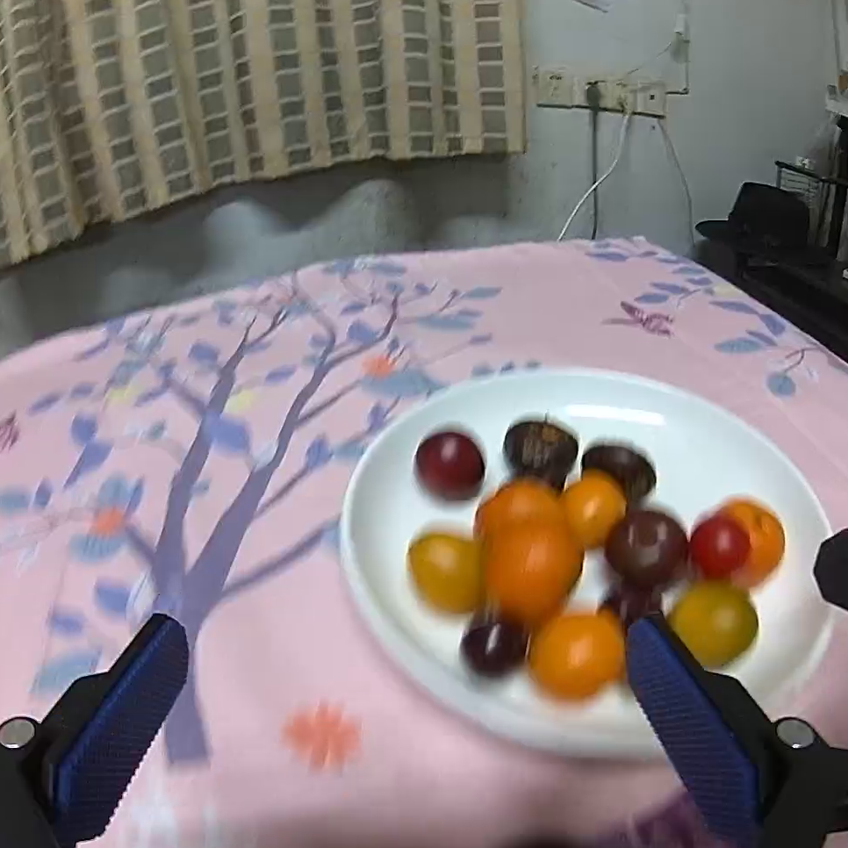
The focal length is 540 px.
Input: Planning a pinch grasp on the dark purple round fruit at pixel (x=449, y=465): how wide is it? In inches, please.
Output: 1.4 inches
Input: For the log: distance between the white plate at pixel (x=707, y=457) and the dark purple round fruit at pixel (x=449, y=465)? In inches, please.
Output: 6.7 inches
